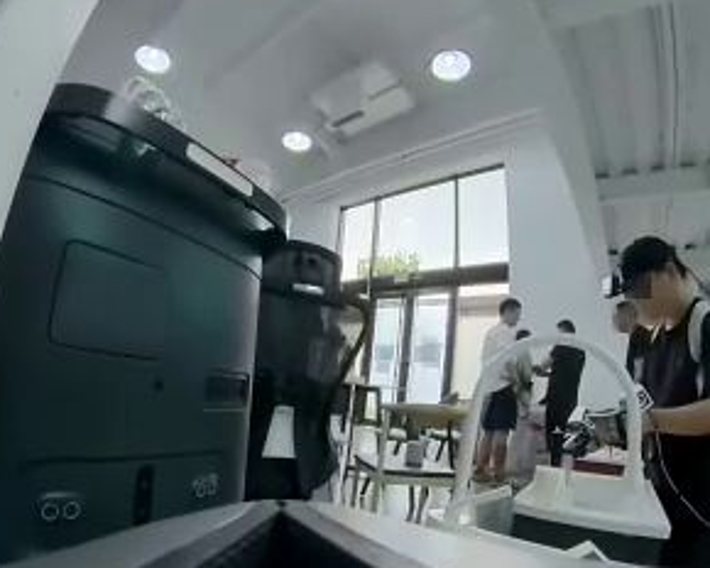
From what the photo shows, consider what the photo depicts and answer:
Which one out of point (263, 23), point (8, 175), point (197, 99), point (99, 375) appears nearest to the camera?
point (8, 175)

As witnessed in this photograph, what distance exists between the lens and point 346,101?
567.3 centimetres

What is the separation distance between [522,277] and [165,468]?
18.243 feet

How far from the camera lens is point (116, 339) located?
0.37m

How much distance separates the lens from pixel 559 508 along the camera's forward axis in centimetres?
84.7

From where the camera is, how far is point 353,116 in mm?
5658

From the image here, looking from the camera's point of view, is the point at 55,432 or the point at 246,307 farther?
the point at 246,307

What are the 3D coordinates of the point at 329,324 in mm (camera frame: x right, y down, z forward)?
(-76, 123, 1124)

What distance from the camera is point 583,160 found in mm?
2499

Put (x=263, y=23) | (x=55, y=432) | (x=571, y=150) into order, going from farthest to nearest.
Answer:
1. (x=263, y=23)
2. (x=571, y=150)
3. (x=55, y=432)

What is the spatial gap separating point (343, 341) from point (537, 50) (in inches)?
68.25

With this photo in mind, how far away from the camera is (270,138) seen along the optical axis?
7.19 m

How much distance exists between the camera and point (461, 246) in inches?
247.95

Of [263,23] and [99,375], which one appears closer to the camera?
[99,375]

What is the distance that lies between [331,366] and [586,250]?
496.9 centimetres

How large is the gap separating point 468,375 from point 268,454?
5.16m

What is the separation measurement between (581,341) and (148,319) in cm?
53.4

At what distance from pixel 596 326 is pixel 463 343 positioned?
1.97m

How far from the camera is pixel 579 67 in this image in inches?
77.64

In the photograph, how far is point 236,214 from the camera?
1.885 ft

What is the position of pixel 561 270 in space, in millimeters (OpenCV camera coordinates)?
(2863, -221, 4990)

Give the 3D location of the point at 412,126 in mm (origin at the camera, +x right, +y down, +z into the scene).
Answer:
(1049, -2750, 6384)

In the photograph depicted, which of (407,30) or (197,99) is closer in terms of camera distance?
(407,30)
